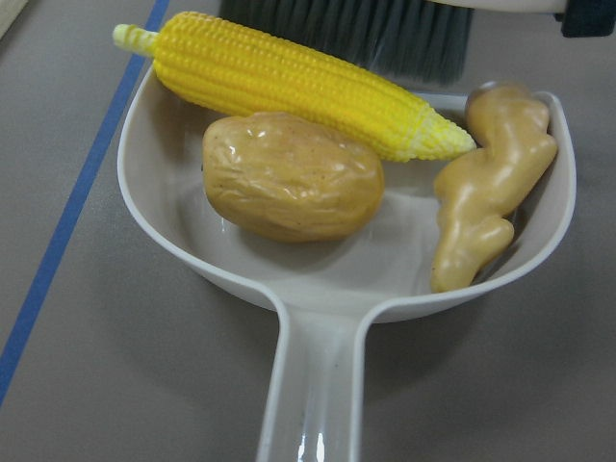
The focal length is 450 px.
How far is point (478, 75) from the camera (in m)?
0.293
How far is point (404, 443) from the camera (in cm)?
20.3
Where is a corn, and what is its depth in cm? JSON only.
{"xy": [234, 69], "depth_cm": 22.6}
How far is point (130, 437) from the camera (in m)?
0.205
